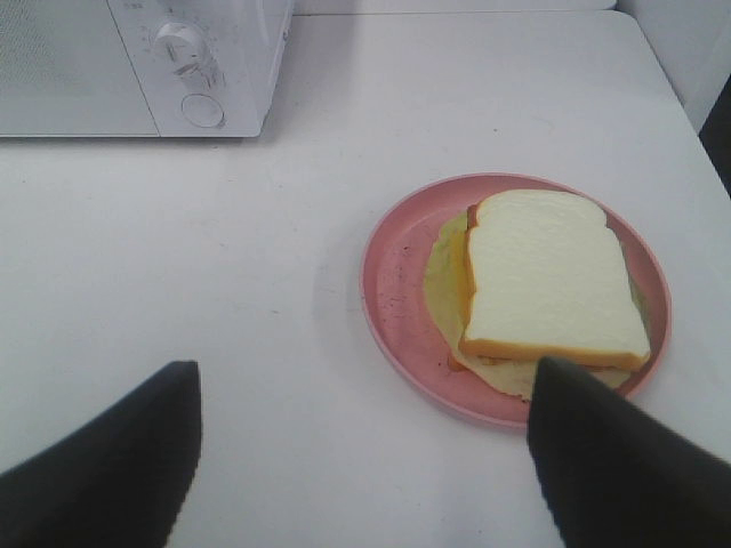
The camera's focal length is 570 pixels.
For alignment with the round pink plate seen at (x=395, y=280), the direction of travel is right.
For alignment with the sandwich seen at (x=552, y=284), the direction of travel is right.
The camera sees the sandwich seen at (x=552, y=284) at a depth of 366 millimetres.
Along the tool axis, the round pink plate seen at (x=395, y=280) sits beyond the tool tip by 293 millimetres.
